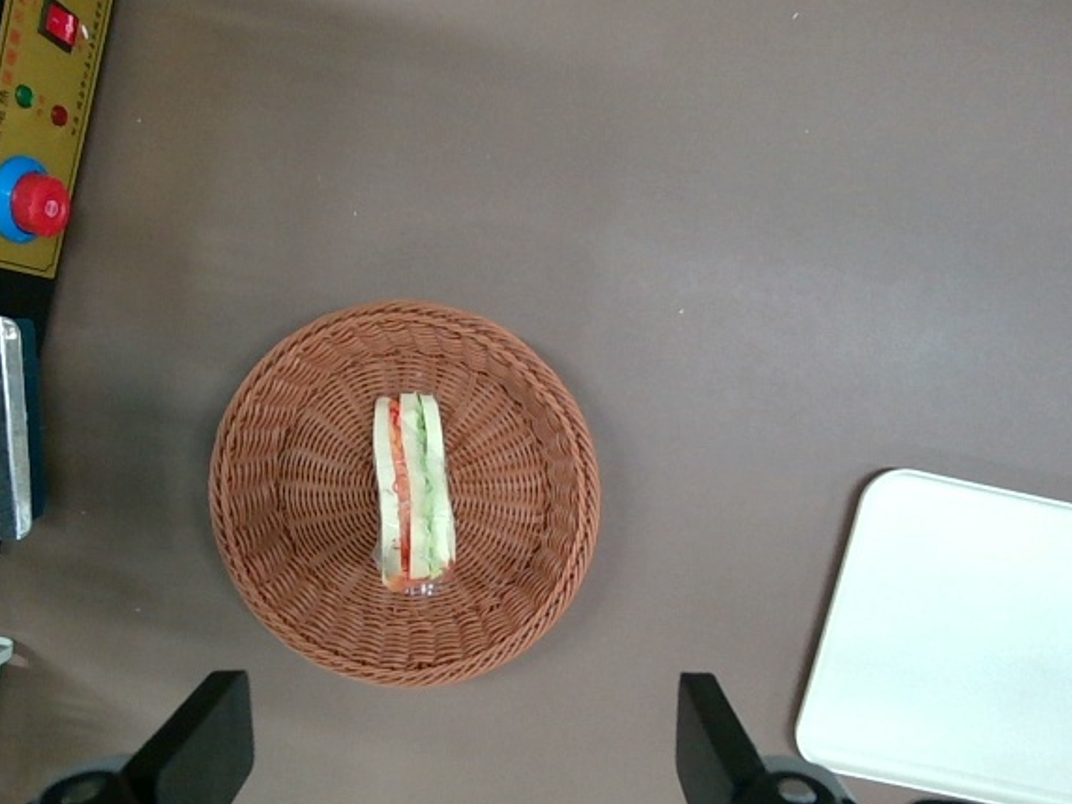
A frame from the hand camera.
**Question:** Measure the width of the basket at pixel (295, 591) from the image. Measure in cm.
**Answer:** About 29.2 centimetres.

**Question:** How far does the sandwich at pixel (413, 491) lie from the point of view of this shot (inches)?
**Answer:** About 19.9 inches.

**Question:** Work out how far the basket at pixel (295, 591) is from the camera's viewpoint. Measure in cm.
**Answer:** About 57.8 centimetres.

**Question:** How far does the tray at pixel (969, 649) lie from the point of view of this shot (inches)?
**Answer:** About 23.7 inches.

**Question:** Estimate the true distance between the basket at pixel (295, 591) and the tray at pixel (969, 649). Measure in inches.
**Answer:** About 21.9 inches.

